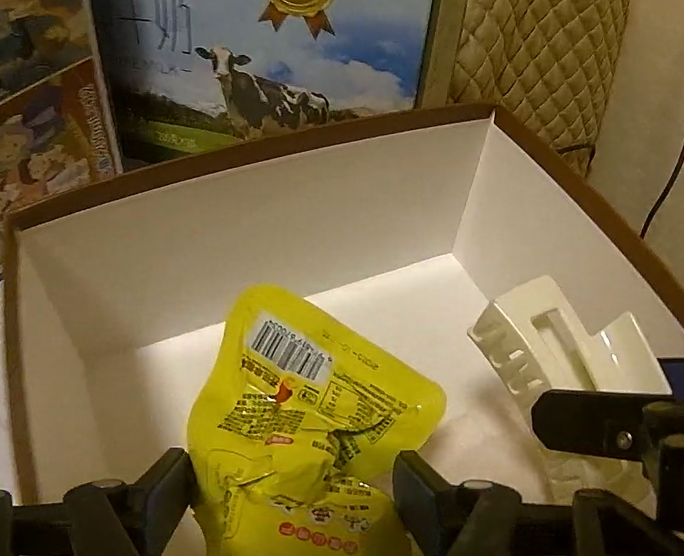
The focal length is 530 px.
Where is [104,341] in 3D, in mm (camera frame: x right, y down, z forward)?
(-127, 32, 264)

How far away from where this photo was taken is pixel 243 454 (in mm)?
133

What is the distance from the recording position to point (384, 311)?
12.46 inches

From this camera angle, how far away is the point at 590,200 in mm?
230

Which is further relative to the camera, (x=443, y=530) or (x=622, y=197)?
(x=622, y=197)

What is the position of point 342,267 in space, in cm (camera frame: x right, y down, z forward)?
(0.0, -0.6, 31.1)

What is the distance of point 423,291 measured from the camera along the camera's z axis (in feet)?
1.080

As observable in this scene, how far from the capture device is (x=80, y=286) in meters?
0.228

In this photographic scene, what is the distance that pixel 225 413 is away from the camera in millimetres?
145

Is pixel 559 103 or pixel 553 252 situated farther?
pixel 559 103

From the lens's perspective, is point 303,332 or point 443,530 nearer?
point 443,530

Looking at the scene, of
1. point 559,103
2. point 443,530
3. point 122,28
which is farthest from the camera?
point 559,103

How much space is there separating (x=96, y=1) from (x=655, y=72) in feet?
2.119

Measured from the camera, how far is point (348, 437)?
0.504 ft

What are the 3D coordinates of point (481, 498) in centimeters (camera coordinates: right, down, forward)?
(2.8, 4.2, 9.4)

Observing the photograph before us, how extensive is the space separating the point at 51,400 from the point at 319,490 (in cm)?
11.2

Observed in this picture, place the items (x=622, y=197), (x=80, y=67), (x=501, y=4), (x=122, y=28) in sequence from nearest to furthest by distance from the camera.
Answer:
(x=80, y=67) → (x=122, y=28) → (x=501, y=4) → (x=622, y=197)

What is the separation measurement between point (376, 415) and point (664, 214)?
0.677 meters

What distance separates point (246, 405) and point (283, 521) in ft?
0.129

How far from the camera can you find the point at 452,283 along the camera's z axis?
0.336 metres

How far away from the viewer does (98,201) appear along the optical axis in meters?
0.203

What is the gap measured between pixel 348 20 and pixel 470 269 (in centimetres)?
17.0

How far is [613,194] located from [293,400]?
2.379 feet
